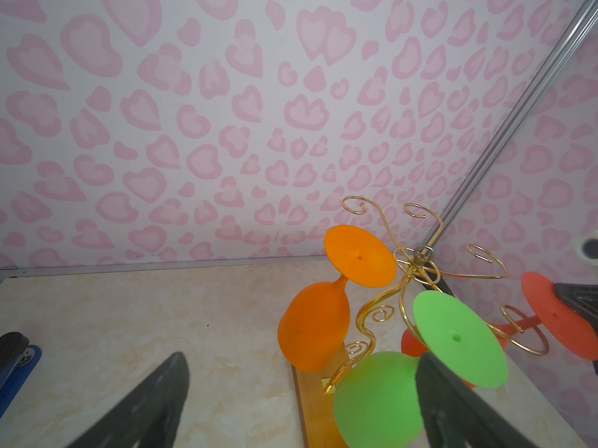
1. Estimate the real-world distance between the surface at [177, 173] and the surface at [574, 233]. Give it in millimetres.
about 931 mm
2. Length of the straight line joining the surface at [83, 348] and the surface at [173, 404], in millimetres?
about 488 mm
3. The surface at [173, 404] closer than the surface at [397, 363]? Reply YES or NO.
YES
4. how far away is the surface at [574, 233] from the camera in this shot
Give it in millimetres.
about 610 mm
5. The surface at [177, 173] or the surface at [558, 298], farther from camera?
the surface at [177, 173]
6. Distance between the surface at [397, 363] and the surface at [19, 155] please
Give it in millimetres.
about 618 mm
7. Compute the depth of the surface at [83, 348] in camera coordinates. Give it in millimetres.
about 424 mm
